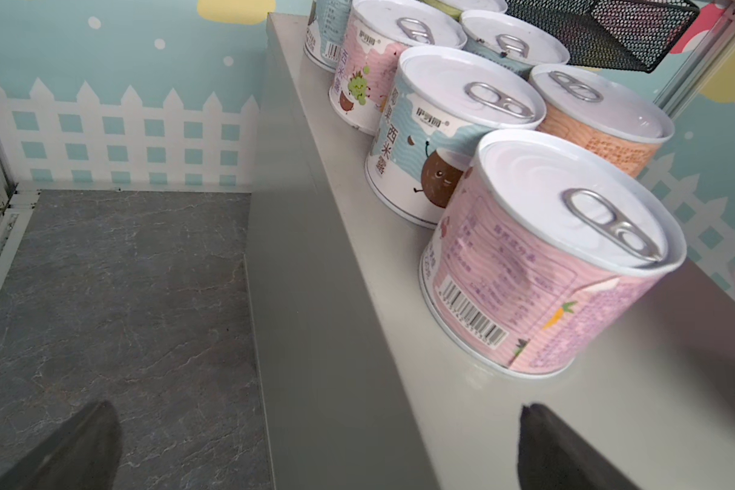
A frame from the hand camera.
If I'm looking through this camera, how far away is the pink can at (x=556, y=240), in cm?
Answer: I'd say 12.5 centimetres.
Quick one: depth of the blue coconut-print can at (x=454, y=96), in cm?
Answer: The camera is 19.1 centimetres from the blue coconut-print can at (x=454, y=96).
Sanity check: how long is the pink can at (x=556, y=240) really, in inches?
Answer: My estimate is 3.7 inches.
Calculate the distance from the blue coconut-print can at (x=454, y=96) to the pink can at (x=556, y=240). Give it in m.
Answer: Best guess: 0.088 metres.
